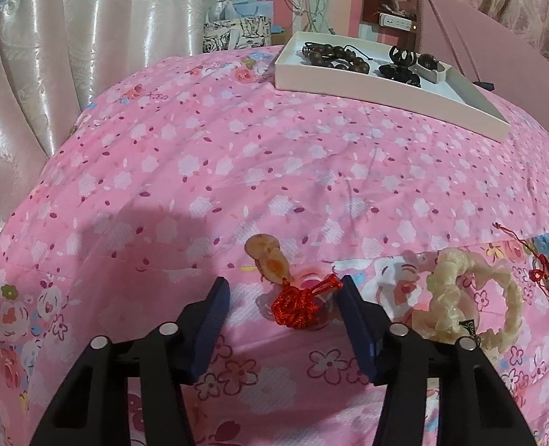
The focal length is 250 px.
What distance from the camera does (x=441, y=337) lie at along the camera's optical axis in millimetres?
87

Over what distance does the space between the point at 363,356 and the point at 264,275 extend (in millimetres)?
69

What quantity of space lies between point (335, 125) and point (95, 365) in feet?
0.782

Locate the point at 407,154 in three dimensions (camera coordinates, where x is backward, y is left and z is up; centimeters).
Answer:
(-19.0, -11.8, 6.1)

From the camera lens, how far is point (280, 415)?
86 millimetres

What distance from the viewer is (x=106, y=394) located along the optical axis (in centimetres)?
4.4

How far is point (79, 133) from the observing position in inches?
8.86

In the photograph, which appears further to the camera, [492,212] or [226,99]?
[226,99]

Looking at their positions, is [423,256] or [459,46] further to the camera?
[459,46]

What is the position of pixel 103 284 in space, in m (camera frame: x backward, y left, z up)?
(-0.113, 0.098, -0.035)

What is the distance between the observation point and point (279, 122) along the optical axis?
0.698 ft

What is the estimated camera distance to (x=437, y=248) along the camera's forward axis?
0.441 feet

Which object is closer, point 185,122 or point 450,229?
point 450,229

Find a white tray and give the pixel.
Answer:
[363, 83]

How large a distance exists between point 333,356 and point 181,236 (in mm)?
107

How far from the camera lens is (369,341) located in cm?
7.0

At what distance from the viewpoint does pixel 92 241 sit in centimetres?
13.3

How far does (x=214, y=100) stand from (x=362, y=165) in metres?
0.167
